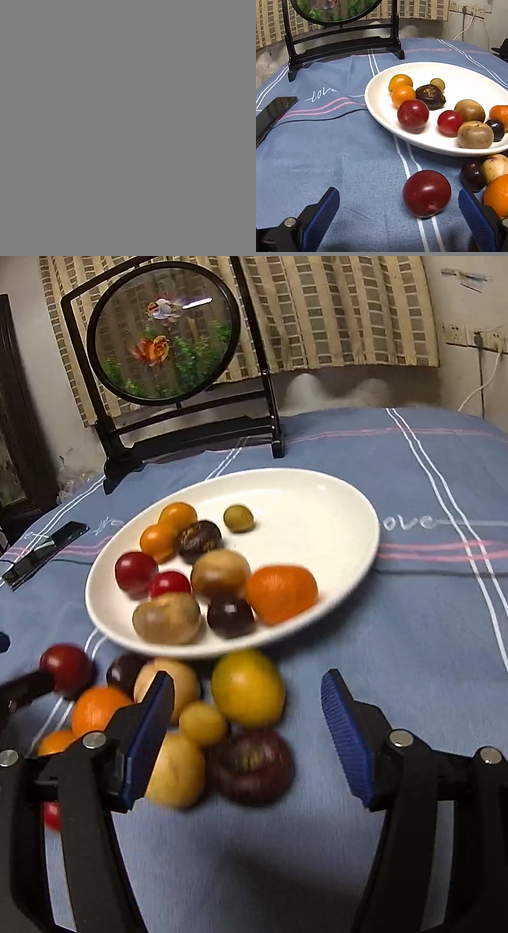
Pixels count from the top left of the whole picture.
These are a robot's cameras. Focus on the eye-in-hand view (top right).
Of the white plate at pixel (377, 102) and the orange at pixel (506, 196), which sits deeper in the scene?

The white plate.

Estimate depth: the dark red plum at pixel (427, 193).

12.1 cm.

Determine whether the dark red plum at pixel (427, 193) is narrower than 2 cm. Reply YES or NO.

NO.

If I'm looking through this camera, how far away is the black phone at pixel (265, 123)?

22.5 cm.

